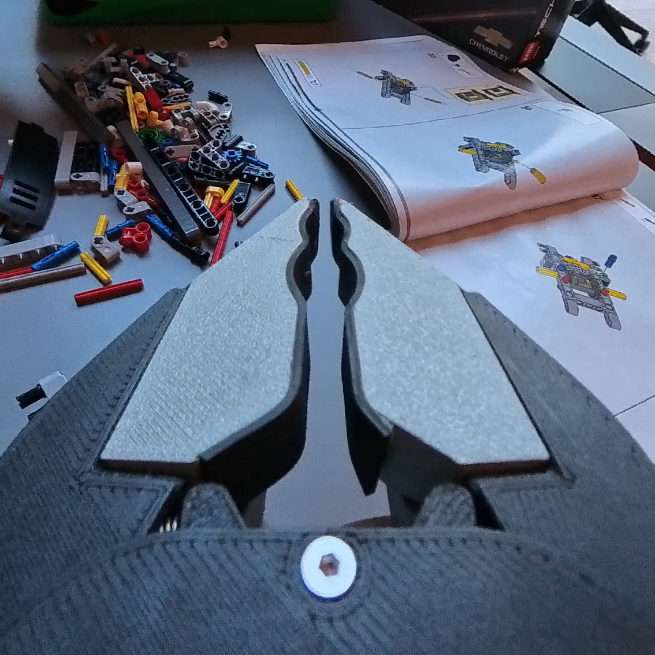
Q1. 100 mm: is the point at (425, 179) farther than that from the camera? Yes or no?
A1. yes

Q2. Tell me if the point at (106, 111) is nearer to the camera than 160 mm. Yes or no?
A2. no

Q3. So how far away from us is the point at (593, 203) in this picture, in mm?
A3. 309

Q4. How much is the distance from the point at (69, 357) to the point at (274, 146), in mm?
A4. 188

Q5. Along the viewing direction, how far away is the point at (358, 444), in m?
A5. 0.082

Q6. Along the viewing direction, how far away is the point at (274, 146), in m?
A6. 0.311

